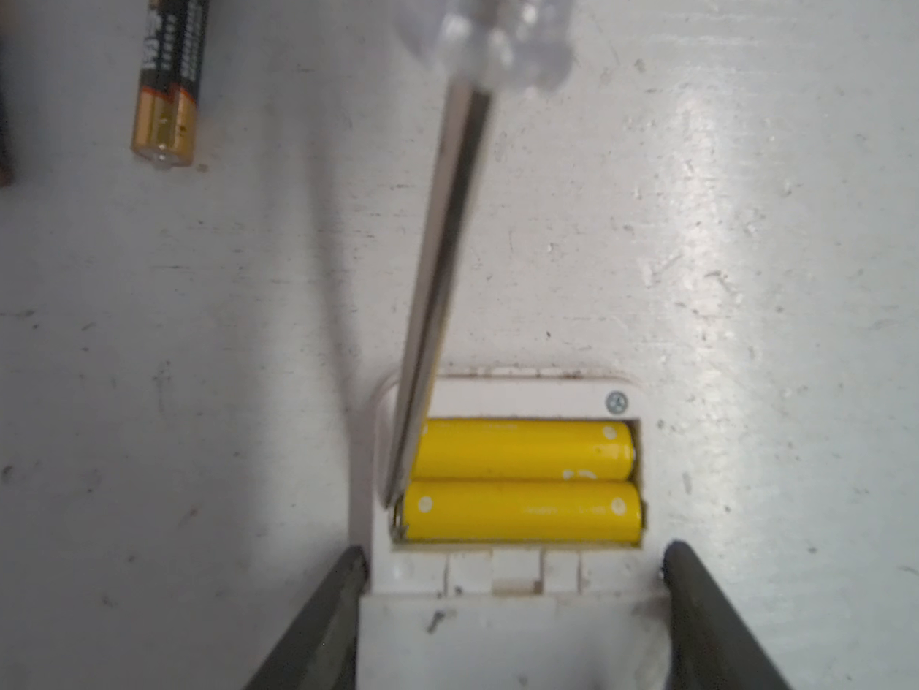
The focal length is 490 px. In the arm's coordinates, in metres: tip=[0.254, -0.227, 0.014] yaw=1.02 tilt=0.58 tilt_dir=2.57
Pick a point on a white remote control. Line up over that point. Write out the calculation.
White remote control: pixel (511, 641)
Where the gripper would land: (497, 577)
Gap right in the picture ≈ 0.003 m
Gap up in the picture ≈ -0.004 m
Picture right, in the arm's axes = (cos(yaw), sin(yaw)) = (cos(1.02), sin(1.02)) = (0.523, 0.852)
Picture up, in the arm's axes = (-sin(yaw), cos(yaw)) = (-0.852, 0.523)
Move = gap right · picture right + gap up · picture up = 0.003 · (0.523, 0.852) + (-0.004) · (-0.852, 0.523) = (0.005, 0.000) m
Goal = tip + move = (0.254, -0.227) + (0.005, 0.000) = (0.259, -0.227) m
Length of the move = √(0.005² + 0.000²) = 0.005 m
Already lined up (within 0.02 m)? 0.005 < 0.02, so yes
